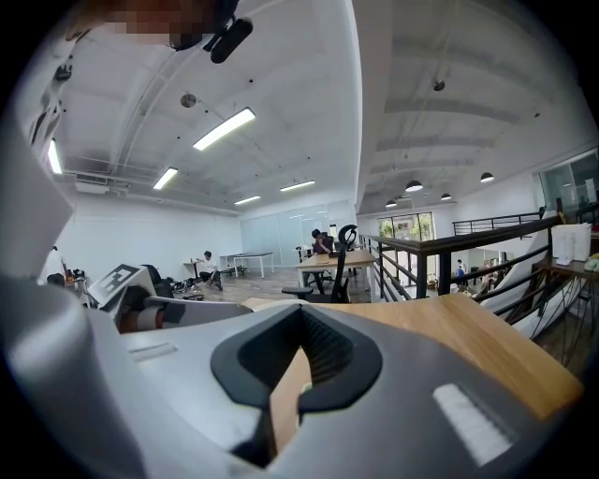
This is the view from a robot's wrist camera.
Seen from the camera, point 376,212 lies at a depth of 5837 millimetres.
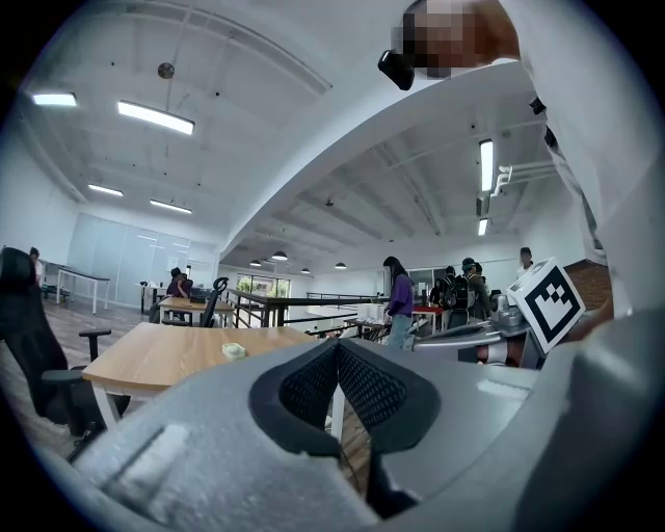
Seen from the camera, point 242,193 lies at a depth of 3794 millimetres.
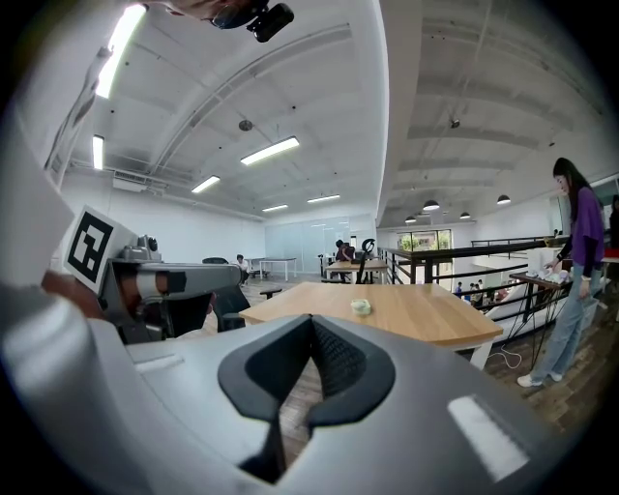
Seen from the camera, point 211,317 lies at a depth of 2091 millimetres.
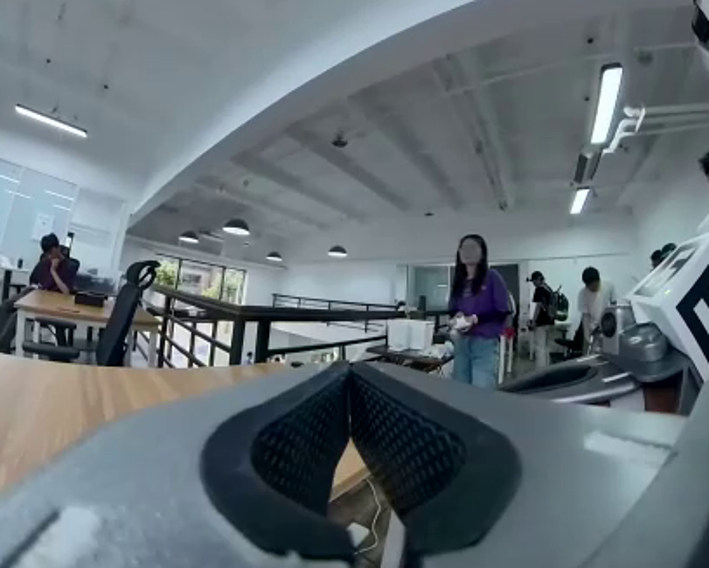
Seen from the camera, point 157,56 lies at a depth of 1942 millimetres.
